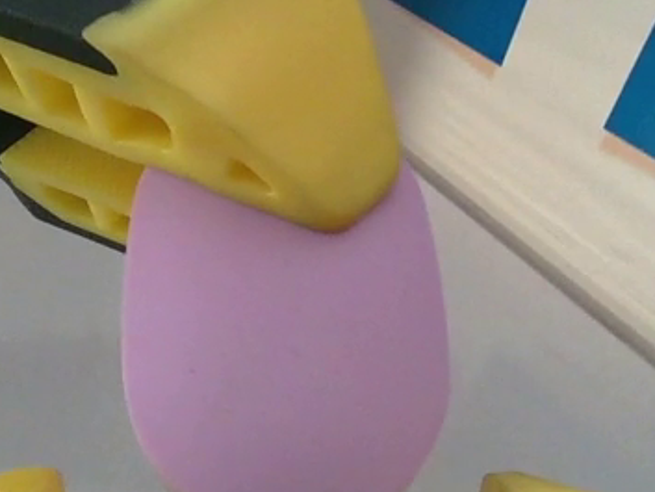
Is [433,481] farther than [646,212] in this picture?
No

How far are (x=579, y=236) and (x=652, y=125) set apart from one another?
0.377ft

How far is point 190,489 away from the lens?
7.8 cm

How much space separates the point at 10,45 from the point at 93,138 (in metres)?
0.016

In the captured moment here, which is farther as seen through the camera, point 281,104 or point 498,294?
point 498,294

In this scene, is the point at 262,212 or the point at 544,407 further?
the point at 544,407

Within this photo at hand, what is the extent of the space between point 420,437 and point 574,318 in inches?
22.40

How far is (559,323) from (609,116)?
178mm

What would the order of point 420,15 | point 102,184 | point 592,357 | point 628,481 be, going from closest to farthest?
1. point 102,184
2. point 628,481
3. point 592,357
4. point 420,15

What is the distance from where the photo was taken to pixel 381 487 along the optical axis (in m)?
0.082

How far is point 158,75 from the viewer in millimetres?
77

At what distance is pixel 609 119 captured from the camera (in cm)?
62.6

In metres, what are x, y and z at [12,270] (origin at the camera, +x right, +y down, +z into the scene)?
(-0.223, 0.017, 0.498)

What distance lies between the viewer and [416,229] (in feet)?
0.304

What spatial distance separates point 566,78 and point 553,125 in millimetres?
42

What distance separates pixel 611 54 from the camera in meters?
0.616

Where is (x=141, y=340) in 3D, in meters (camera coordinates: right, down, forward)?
(-0.021, 0.011, 0.083)

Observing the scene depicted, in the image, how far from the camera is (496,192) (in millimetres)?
733

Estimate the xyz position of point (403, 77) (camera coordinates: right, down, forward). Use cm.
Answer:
(8.3, -18.7, 81.8)

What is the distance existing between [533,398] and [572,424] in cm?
3.0

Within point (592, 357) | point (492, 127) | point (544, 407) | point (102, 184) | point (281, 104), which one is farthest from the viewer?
point (492, 127)

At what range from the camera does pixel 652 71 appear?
0.591m

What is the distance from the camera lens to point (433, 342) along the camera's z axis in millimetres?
87
